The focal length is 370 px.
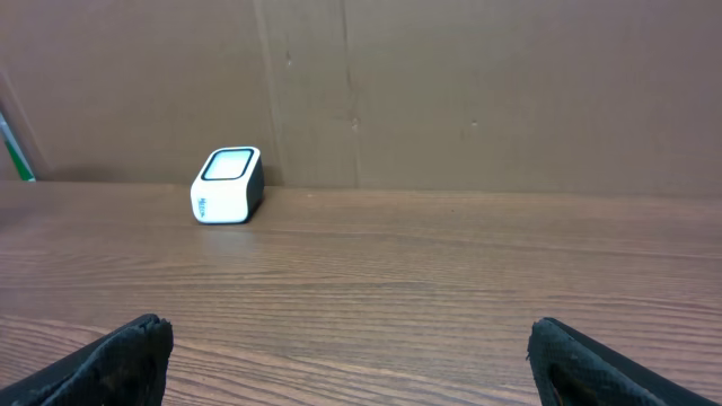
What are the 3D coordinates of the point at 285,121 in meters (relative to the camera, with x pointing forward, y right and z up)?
(0.639, -0.125, 0.140)

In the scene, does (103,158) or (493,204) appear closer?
(493,204)

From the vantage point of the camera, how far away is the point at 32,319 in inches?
15.57

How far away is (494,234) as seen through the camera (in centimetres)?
48.2

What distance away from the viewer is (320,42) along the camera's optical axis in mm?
568

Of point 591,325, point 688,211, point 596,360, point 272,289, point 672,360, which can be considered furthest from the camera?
point 688,211

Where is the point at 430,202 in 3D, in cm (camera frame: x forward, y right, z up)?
(58.1, 11.5, -0.2)

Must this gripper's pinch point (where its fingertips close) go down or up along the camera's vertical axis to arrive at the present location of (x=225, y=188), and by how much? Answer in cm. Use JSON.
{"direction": "up", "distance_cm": 5.4}

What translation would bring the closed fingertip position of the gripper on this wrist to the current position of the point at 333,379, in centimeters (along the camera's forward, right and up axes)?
(20.5, -2.0, -11.1)

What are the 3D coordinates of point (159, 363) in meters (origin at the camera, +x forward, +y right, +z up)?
(0.090, -0.049, -0.040)

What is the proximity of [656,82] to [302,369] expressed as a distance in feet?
1.850

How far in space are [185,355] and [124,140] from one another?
0.595m

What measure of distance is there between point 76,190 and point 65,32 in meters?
0.309

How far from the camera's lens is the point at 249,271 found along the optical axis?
44.7cm

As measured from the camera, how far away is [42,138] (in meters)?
0.813

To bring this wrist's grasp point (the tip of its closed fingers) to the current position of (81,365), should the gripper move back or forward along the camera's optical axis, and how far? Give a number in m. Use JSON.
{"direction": "back", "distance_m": 0.029}

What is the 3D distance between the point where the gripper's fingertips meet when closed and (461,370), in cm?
24.3

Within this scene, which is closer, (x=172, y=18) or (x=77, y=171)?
(x=172, y=18)

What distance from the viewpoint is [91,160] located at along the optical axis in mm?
803

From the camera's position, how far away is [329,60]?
0.577 metres

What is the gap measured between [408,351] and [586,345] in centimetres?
26.5

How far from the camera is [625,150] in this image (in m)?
0.526

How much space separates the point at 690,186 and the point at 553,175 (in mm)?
184

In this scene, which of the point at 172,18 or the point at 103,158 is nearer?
the point at 172,18

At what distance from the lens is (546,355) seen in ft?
0.286

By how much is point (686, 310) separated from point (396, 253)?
28.6cm

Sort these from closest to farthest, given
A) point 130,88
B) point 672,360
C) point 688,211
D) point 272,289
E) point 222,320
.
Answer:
point 672,360, point 222,320, point 272,289, point 688,211, point 130,88
